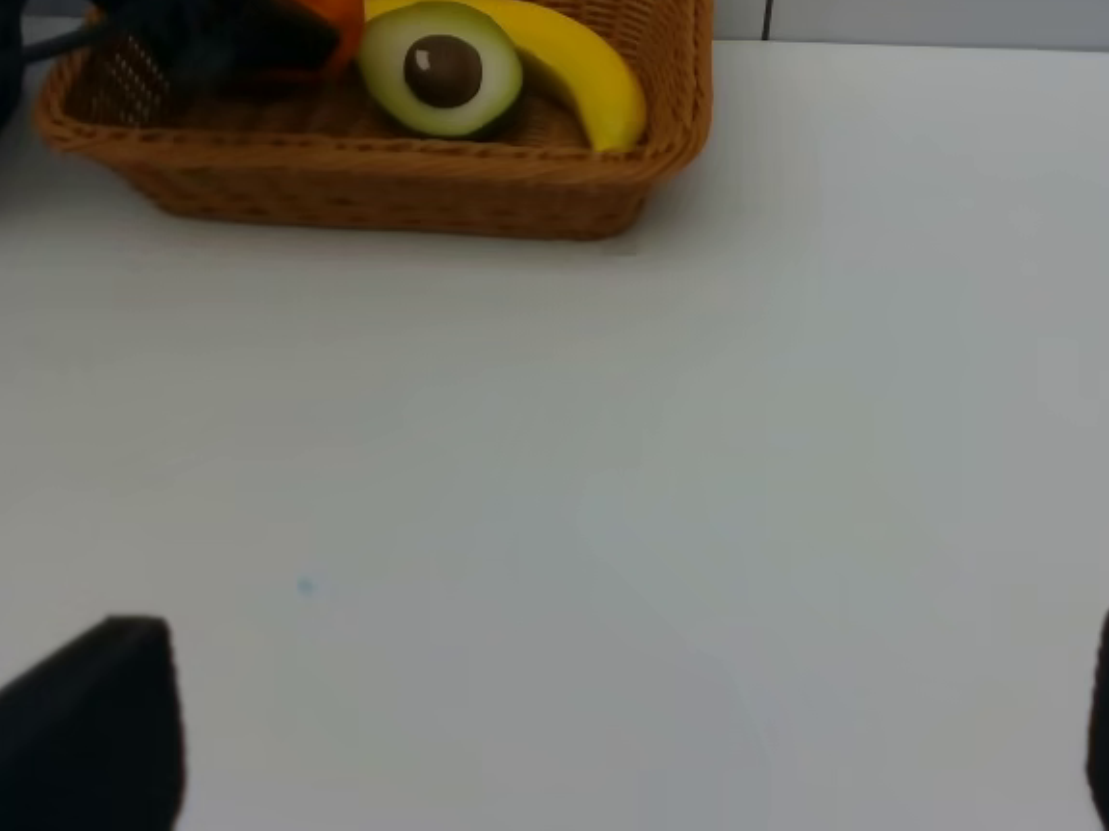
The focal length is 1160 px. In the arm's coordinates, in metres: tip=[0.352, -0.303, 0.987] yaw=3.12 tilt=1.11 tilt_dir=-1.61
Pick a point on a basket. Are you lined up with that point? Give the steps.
Basket: at (307, 157)
Spot straight below the gripper: below the picture
Error right in the picture ~ -0.121 m
Error up in the picture ~ 0.333 m
Picture right, in the arm's axes = (cos(yaw), sin(yaw)) = (cos(3.12), sin(3.12)) = (-1.000, 0.022)
Picture up, in the arm's axes = (-sin(yaw), cos(yaw)) = (-0.022, -1.000)
Move = error right * picture right + error up * picture up = -0.121 * (-1.000, 0.022) + 0.333 * (-0.022, -1.000) = (0.114, -0.336) m
Goal = tip + move = (0.352, -0.303) + (0.114, -0.336) = (0.466, -0.639) m
Length of the move = sqrt(0.114**2 + (-0.336)**2) = 0.355 m
Lined up (within 0.02 m)? 0.355 >= 0.02, so no
